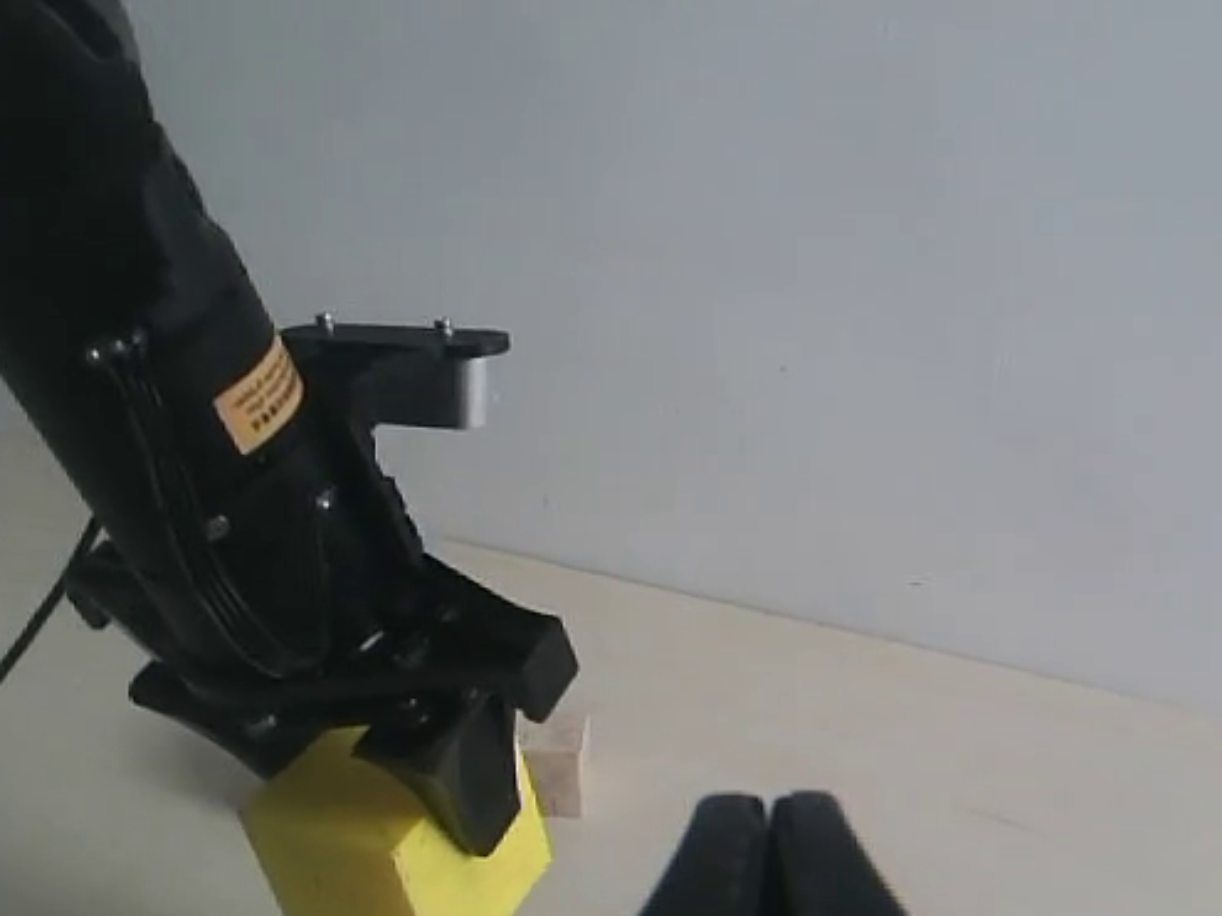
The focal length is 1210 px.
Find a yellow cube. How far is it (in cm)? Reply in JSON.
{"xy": [381, 899], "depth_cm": 35.0}
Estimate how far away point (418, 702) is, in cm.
32.7
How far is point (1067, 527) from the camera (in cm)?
69.7
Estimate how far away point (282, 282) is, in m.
0.807
